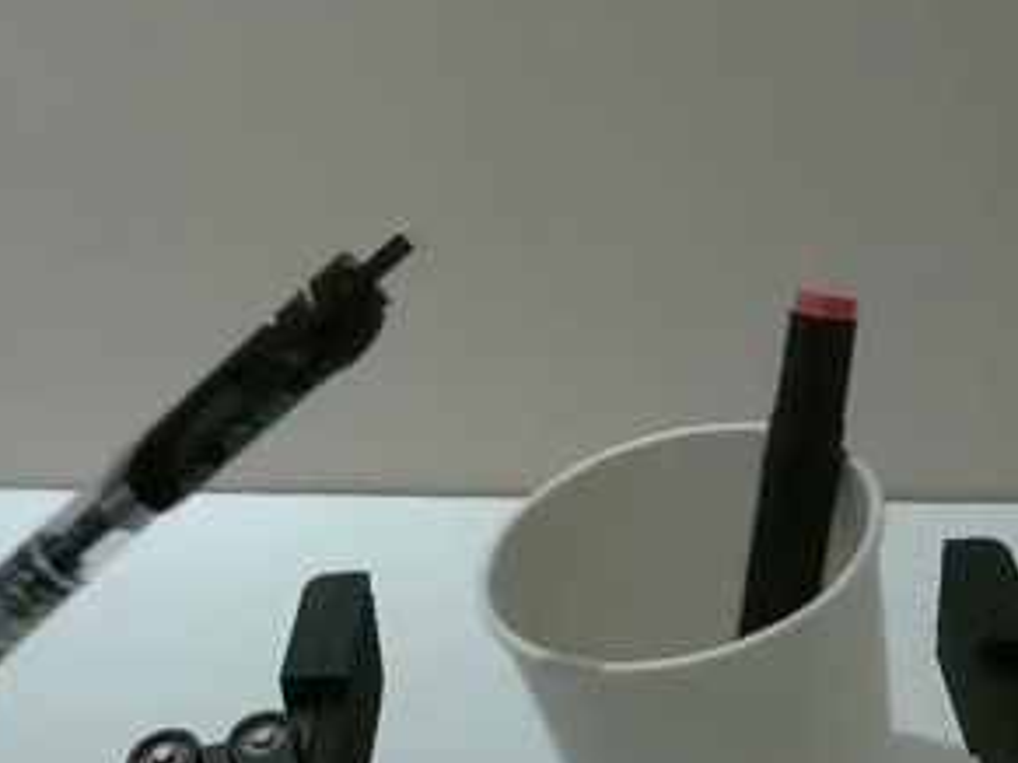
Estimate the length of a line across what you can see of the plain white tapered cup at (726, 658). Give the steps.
Actual size ≈ 7.7 cm
Edges: (517, 665), (885, 653)
Size in pixels = sqrt((885 - 517)^2 + (665 - 653)^2) = 368 px
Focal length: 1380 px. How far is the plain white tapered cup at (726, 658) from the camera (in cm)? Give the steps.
Depth = focal length * actual size / size in pixels = 1380 * 7.7 / 368 = 28.9 cm
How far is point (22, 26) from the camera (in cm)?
55.1
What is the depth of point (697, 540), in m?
0.342
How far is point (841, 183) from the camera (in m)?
0.451
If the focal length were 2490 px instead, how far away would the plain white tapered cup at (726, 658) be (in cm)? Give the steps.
Depth = focal length * actual size / size in pixels = 2490 * 7.7 / 368 = 52.1 cm
